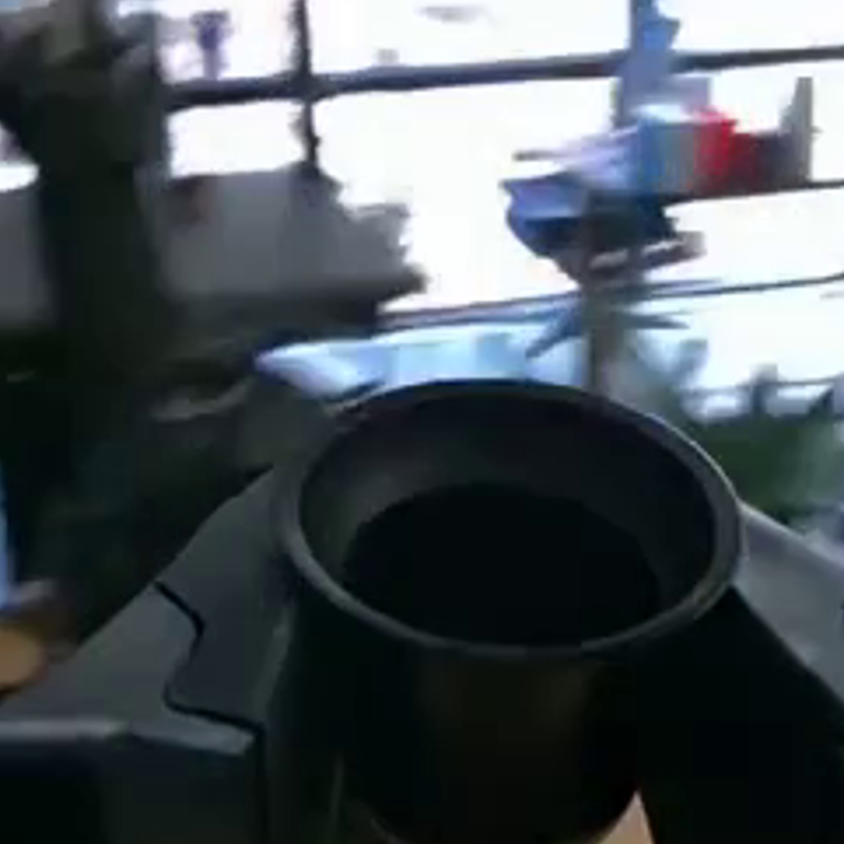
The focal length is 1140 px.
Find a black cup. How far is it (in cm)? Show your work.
Position in the image: (509, 520)
Edge pixels: (373, 819), (570, 390)
Span in the image = √((570 − 373)² + (819 − 390)²) = 472 px
Actual span ≈ 3.7 cm
Depth = focal length × actual span / span in the image = 1140 × 3.7 / 472 = 8.9 cm
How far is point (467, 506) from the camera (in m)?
0.10
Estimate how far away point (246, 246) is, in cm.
115.9
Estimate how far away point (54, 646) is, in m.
0.71
